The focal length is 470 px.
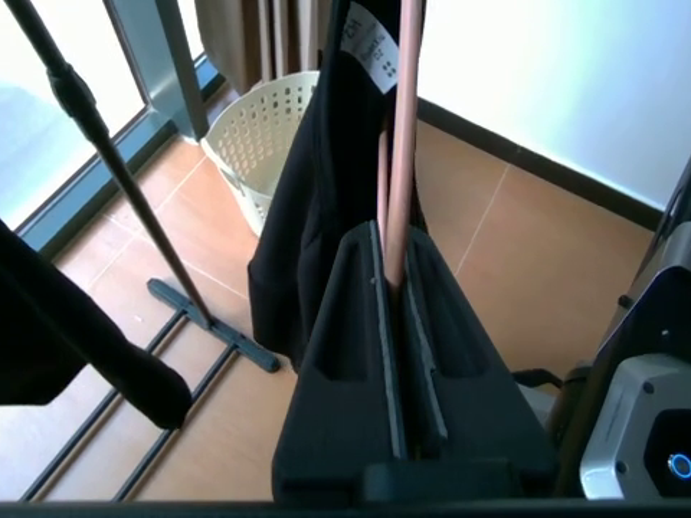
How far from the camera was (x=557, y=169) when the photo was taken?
4.655 feet

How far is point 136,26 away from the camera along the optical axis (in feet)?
3.738

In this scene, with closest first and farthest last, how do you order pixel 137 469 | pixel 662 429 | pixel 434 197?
pixel 662 429 → pixel 137 469 → pixel 434 197

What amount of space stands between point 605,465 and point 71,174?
4.586 ft

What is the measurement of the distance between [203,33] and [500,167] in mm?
982

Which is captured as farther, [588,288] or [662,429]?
[588,288]

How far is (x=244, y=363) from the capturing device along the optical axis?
118.7cm

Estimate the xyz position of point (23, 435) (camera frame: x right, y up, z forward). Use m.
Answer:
(-0.755, -0.414, 1.090)

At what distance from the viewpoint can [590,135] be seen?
1.303 metres

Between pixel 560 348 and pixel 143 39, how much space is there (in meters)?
1.343

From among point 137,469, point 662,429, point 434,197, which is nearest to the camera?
point 662,429

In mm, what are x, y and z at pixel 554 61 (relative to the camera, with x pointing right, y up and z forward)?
(542, 513, 1191)

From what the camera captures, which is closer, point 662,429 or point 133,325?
point 662,429

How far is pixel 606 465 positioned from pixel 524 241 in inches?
45.02

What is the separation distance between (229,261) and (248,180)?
0.788 ft

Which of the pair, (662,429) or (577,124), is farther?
(577,124)

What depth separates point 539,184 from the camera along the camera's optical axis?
146.2 cm

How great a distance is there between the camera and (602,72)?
3.768 ft

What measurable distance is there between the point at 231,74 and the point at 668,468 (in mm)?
1445

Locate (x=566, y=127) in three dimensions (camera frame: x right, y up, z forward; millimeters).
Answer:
(634, 380, 1325)

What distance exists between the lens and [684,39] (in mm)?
994

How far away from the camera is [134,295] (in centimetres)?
125.1

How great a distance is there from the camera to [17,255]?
0.285 metres
